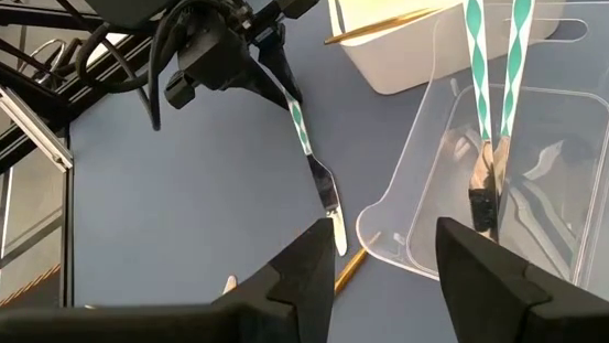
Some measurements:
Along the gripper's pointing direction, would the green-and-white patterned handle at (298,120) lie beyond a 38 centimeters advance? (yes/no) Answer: No.
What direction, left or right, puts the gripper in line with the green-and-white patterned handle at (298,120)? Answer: Left.
